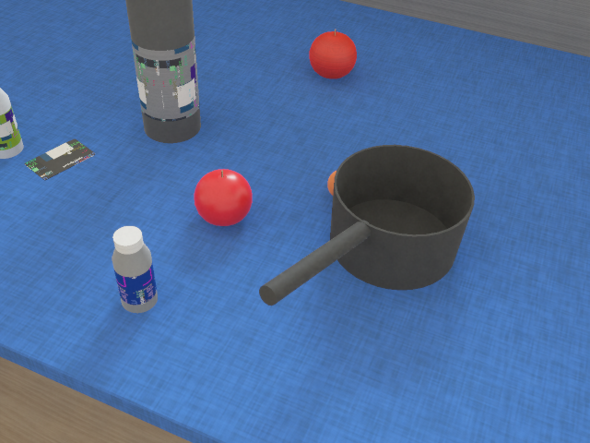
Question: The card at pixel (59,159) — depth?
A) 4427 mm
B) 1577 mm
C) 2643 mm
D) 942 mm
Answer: D

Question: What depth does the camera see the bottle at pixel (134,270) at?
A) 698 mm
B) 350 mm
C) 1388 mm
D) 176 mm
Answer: A

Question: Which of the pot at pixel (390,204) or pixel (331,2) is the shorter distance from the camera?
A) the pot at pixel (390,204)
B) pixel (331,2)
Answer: A

